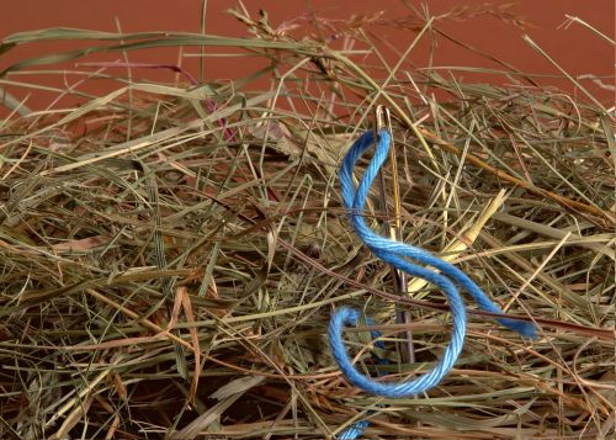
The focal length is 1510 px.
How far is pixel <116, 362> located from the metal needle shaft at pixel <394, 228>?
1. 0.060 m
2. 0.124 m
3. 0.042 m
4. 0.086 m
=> 1.
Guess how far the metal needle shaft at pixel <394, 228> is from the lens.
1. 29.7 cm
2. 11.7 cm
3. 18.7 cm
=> 1.
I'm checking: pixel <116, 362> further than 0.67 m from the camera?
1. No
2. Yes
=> 1.
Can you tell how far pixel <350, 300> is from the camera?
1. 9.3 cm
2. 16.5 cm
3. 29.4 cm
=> 3.
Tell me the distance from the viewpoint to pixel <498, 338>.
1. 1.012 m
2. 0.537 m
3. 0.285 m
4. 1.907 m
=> 3.
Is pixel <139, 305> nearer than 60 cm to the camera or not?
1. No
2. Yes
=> 2.
